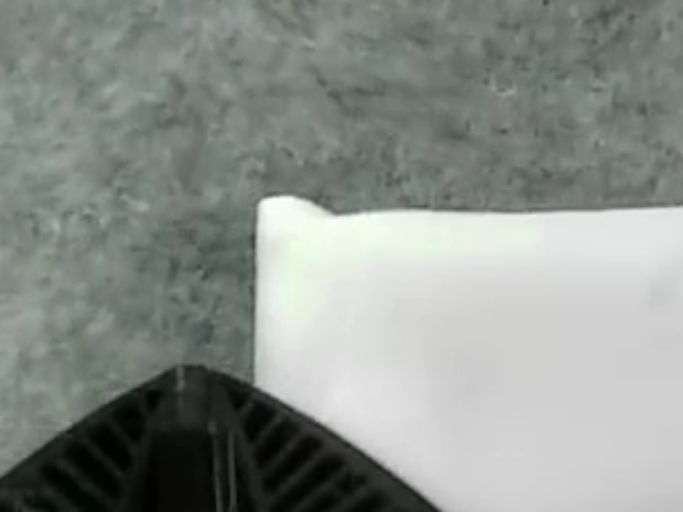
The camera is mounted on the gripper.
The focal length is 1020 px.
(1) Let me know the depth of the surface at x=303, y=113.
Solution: 6 inches
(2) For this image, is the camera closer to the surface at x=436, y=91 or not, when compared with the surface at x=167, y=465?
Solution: no
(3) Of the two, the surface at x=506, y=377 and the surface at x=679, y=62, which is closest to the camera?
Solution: the surface at x=506, y=377
